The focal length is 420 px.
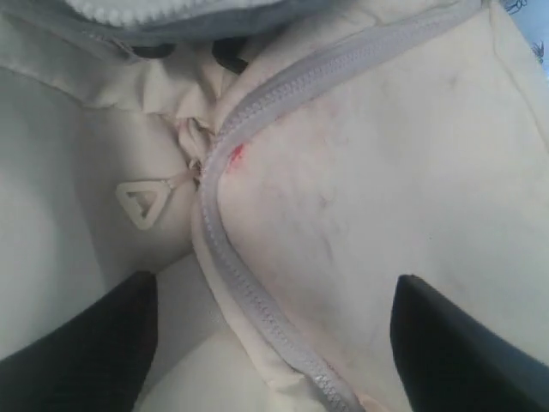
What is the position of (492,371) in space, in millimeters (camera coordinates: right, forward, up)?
(38, 73, -32)

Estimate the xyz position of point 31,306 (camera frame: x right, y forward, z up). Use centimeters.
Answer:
(-7.4, 12.9, -3.6)

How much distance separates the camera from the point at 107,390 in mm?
85

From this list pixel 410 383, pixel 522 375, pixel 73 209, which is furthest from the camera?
pixel 73 209

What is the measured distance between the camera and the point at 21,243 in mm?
133

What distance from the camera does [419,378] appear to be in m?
0.101

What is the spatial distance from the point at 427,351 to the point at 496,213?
0.143m

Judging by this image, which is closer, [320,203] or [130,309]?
[130,309]

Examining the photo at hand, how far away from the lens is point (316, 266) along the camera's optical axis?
182mm

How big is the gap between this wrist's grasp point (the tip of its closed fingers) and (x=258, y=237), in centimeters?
6.4

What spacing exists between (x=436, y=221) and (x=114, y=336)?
6.48 inches

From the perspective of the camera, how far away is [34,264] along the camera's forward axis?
0.439 ft

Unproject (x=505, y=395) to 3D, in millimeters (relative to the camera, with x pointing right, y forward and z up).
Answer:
(37, 68, -33)

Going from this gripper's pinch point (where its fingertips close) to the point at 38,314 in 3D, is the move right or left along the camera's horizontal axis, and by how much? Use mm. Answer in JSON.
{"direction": "left", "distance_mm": 74}

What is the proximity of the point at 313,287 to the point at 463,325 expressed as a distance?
9.7 centimetres

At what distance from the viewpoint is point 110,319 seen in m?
0.087

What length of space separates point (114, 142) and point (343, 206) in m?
0.103

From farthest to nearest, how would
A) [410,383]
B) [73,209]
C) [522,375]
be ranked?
[73,209]
[410,383]
[522,375]

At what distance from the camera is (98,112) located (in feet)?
0.593

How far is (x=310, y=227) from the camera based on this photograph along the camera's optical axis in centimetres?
18.3

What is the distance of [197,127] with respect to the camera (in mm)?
192

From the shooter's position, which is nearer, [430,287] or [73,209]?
[430,287]

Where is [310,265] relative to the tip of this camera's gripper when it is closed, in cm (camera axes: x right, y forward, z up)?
(1.4, 6.3, -0.2)

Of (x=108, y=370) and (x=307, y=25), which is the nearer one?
(x=108, y=370)

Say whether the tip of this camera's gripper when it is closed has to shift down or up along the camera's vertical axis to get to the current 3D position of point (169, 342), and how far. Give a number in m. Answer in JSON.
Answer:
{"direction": "down", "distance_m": 0.031}

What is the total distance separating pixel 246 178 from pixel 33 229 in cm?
8.1

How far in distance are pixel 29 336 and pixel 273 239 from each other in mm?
94
